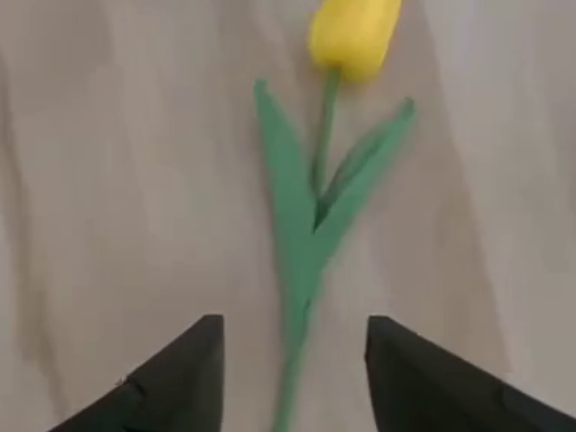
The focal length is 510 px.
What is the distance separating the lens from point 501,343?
22.3cm

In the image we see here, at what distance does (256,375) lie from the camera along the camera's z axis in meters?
0.202

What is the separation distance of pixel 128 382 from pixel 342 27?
0.177 m

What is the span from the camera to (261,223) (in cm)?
21.1

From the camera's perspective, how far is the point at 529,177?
0.235 meters

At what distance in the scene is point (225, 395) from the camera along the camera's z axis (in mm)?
199

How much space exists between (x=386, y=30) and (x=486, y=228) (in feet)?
0.314

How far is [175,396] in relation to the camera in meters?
0.064

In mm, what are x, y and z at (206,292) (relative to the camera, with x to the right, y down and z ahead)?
(-34, 32, 203)

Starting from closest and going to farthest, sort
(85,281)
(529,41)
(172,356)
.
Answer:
(172,356) → (85,281) → (529,41)

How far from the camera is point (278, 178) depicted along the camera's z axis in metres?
0.214

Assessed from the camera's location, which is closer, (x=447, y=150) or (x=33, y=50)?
(x=33, y=50)

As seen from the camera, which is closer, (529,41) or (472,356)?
(472,356)

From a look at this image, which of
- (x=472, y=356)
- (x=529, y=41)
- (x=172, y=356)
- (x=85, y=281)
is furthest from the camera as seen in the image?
(x=529, y=41)

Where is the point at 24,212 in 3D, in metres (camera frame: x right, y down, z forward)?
(-0.107, -0.001, 0.194)

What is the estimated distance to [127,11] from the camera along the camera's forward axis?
21.2cm

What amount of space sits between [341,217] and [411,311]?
0.050 meters

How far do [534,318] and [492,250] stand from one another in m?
0.036

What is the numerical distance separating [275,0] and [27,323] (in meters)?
0.172

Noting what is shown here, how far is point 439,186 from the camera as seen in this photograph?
0.744 feet

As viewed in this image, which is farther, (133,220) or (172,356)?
(133,220)

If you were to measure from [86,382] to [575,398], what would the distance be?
0.210 m

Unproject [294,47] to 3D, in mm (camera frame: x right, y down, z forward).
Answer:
(2, -73, 223)
